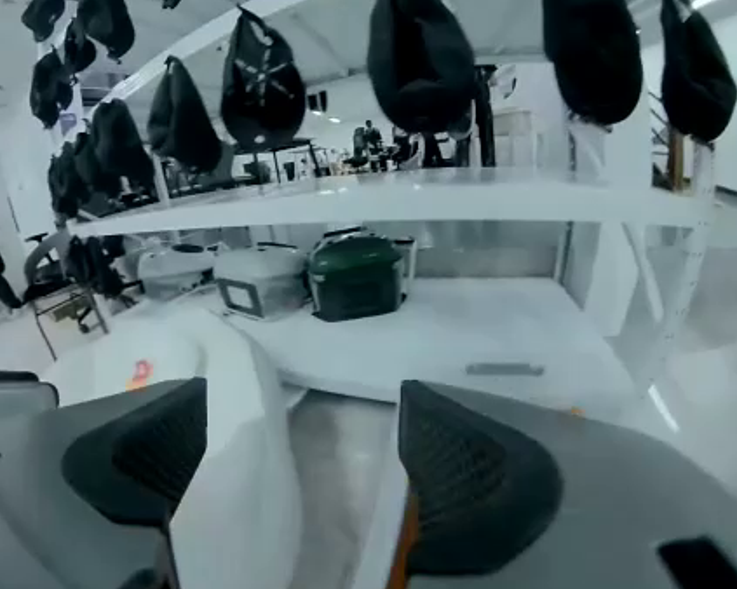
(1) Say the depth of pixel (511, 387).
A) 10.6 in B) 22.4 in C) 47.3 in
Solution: B
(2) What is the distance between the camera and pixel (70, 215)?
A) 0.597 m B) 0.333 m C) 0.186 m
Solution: A
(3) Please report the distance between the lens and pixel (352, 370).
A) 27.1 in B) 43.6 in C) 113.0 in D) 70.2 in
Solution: A
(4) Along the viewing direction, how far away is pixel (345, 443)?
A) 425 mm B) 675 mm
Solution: B
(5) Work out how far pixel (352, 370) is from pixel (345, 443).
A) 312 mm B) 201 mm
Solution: B
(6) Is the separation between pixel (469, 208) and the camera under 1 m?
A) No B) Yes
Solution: B
